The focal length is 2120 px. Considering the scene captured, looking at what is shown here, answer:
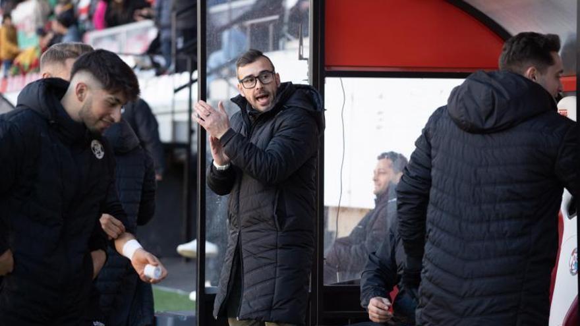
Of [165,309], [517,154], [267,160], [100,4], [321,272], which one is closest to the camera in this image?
[517,154]

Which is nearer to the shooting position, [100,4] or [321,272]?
[321,272]

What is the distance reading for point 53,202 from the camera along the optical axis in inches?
281

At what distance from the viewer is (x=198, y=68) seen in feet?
37.8

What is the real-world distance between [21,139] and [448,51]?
21.0 ft

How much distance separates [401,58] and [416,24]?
25cm

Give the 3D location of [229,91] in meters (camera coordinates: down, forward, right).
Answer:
(-0.45, 13.43, -0.38)

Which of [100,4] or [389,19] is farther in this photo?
[100,4]

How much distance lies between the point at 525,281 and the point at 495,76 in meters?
0.78

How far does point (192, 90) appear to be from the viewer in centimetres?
2398

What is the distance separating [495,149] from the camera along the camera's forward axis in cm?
752

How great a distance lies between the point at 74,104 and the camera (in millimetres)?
7301

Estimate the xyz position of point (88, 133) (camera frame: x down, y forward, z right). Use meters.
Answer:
(-0.10, 7.39, -0.70)

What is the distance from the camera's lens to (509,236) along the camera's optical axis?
24.4 feet

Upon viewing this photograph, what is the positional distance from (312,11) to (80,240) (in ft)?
17.1

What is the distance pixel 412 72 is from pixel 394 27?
1.02 feet

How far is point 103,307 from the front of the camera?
11.4m

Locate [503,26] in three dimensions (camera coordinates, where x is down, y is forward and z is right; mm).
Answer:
(-846, 13078, 1315)

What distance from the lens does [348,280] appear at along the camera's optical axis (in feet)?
42.9

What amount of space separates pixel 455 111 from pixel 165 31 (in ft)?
59.4

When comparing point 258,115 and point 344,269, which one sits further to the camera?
point 344,269

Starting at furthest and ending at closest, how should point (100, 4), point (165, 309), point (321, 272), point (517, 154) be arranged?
point (100, 4) → point (165, 309) → point (321, 272) → point (517, 154)

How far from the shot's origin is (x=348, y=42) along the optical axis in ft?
42.4
